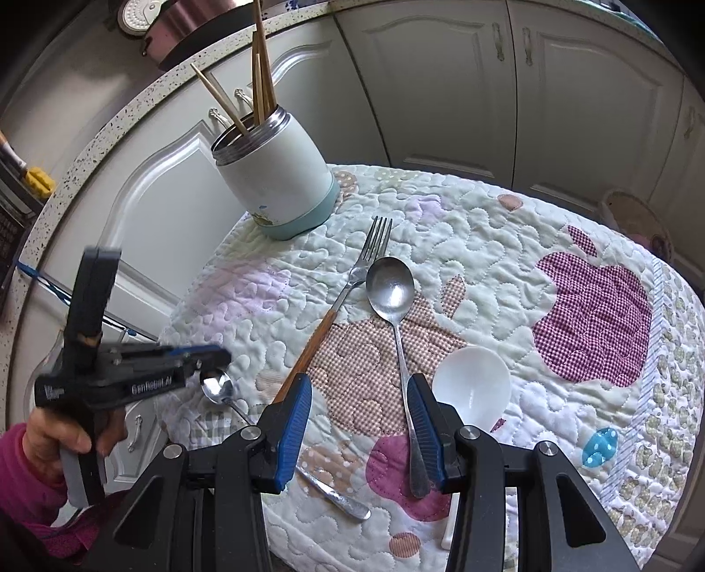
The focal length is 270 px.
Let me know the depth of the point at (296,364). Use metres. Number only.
0.213
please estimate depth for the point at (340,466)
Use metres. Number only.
0.174
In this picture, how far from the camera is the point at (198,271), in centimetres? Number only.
47.7
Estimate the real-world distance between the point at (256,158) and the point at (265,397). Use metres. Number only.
0.208
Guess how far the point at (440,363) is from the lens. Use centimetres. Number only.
17.7
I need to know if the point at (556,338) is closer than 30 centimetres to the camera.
Yes
